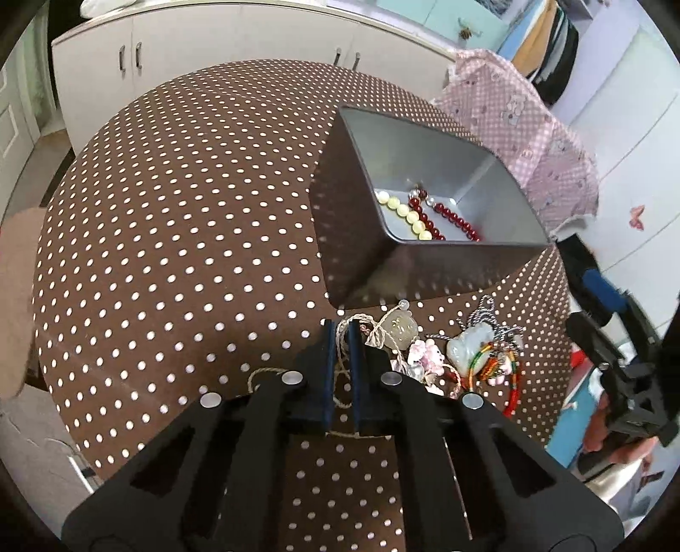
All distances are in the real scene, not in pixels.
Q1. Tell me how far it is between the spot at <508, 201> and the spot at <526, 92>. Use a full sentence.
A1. distance from the spot at <508, 201> to the spot at <526, 92> is roughly 32 inches

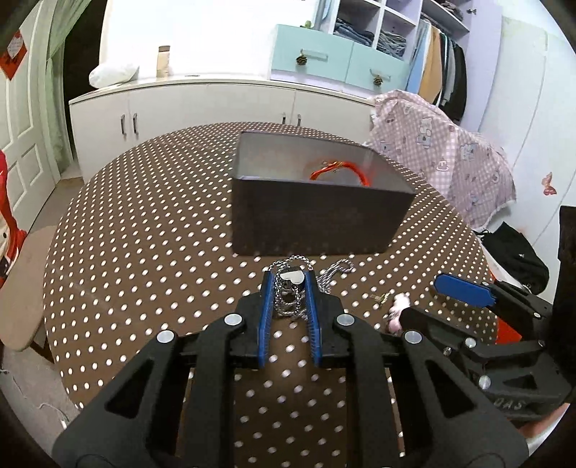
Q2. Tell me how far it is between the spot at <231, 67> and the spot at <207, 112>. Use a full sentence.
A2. distance from the spot at <231, 67> to the spot at <207, 112> is roughly 21 inches

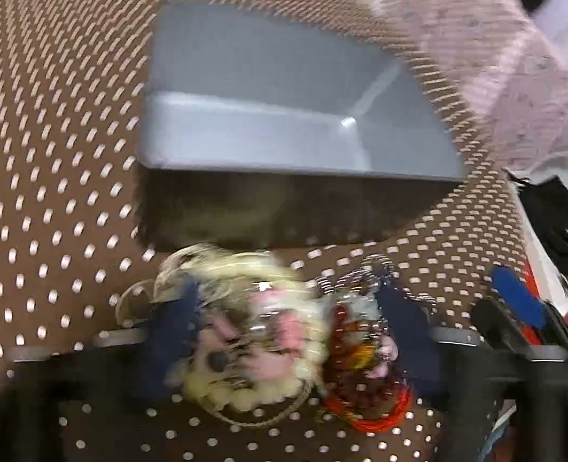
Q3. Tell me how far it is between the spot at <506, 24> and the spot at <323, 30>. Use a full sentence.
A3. distance from the spot at <506, 24> to the spot at <323, 30> is roughly 29 inches

